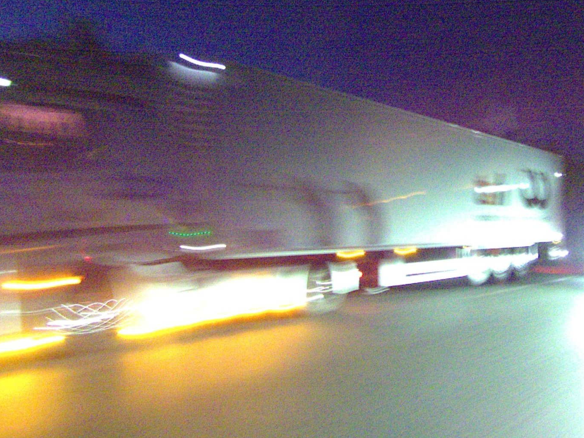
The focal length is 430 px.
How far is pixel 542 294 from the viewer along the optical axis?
9.48 m

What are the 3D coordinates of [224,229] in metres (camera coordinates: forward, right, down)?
(6.84, -1.07, 0.16)

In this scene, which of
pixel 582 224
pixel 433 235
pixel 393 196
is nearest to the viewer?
pixel 393 196

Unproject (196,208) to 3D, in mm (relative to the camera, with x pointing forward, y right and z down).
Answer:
(6161, -1360, -135)

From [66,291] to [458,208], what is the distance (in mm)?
8495

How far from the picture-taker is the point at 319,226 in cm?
745

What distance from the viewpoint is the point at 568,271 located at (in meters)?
14.5

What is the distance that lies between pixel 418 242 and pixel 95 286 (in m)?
6.35

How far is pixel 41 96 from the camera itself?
5.34 m

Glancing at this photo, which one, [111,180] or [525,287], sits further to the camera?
[525,287]

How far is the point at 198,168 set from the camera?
6.22 m

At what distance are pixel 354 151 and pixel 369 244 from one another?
1.76 metres

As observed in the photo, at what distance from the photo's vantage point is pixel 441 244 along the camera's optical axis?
974 cm

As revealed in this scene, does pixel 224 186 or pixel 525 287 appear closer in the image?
pixel 224 186

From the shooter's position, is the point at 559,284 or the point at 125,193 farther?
the point at 559,284

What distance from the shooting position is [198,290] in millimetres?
6144

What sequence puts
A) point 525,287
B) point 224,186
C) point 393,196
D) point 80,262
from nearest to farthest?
point 80,262 < point 224,186 < point 393,196 < point 525,287

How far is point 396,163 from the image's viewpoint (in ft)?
28.8

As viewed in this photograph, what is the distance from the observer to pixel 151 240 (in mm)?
5764

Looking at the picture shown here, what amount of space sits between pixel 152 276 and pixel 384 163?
4.99 m

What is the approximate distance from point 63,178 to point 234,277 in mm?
2600

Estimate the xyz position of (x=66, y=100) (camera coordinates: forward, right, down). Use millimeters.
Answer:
(5254, -2679, -1360)

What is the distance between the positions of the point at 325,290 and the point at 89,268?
411cm
